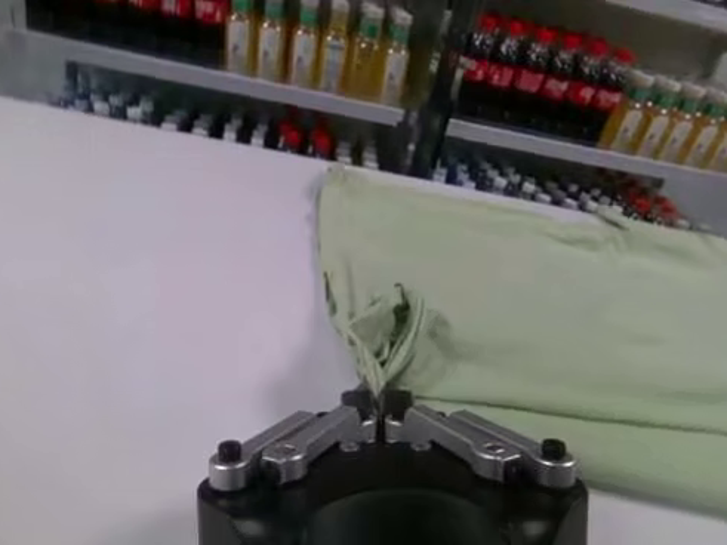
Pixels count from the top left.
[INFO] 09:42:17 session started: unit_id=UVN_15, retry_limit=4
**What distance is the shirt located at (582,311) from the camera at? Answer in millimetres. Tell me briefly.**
Roughly 365 mm.

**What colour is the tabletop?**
The tabletop is white.

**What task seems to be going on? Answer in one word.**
Folding

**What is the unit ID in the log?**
It's UVN_15.

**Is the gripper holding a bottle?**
No, it's holding fabric.

